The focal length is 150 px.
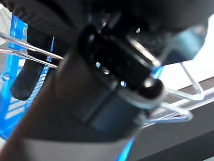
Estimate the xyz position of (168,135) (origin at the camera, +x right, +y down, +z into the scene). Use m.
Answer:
(0.217, 0.193, 0.528)

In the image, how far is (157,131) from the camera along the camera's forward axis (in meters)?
0.513

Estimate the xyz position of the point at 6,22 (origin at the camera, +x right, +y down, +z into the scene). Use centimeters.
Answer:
(-29.0, -16.9, 42.4)

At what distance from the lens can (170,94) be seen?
2.025ft

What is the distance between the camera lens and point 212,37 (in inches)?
24.18

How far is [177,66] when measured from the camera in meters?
0.610

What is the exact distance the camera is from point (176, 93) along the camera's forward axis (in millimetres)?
616

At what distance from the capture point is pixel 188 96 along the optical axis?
58.3 centimetres

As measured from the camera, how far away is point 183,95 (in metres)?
0.597

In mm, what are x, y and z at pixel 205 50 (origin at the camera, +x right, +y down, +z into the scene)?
(378, -111, 623)

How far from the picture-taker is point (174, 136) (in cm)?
53.6

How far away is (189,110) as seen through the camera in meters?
0.520

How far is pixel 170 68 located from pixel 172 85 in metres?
0.071
